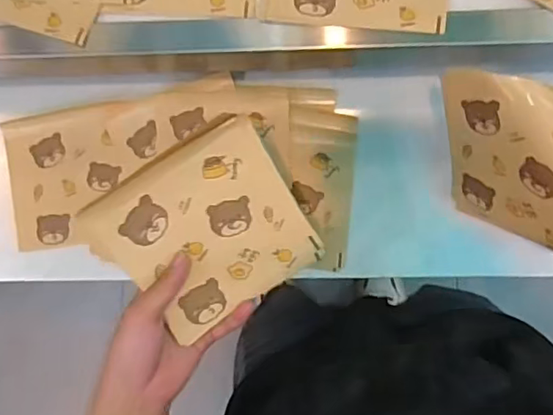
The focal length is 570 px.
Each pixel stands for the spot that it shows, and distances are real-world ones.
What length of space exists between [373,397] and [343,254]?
0.822ft

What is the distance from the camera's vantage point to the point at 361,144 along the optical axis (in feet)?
1.917

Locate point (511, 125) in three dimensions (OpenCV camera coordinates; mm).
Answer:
(182, -63, 432)

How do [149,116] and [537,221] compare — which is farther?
[149,116]

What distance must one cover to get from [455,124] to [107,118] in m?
0.361

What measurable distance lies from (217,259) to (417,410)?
0.693 feet

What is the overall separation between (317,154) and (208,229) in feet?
0.556

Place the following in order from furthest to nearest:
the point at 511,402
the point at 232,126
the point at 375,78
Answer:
the point at 375,78 → the point at 232,126 → the point at 511,402

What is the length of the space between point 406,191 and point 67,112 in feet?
1.215

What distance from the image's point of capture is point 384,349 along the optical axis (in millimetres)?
406

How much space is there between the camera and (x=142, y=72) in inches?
23.93

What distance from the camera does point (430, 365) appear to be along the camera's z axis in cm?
36.6

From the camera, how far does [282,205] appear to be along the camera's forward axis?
0.470 meters

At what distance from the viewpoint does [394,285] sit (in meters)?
1.305

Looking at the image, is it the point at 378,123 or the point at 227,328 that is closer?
the point at 227,328

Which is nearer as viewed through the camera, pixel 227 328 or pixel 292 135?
pixel 227 328

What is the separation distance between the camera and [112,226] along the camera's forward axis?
455 mm

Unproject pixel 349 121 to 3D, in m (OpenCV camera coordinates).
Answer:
(0.076, -0.089, 0.584)

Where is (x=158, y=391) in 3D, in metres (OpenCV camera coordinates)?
(-0.091, 0.143, 0.455)

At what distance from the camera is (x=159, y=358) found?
0.459 meters

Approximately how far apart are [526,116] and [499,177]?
0.217ft

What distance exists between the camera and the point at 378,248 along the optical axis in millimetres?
584

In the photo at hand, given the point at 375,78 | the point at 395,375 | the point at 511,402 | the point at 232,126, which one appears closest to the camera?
the point at 511,402
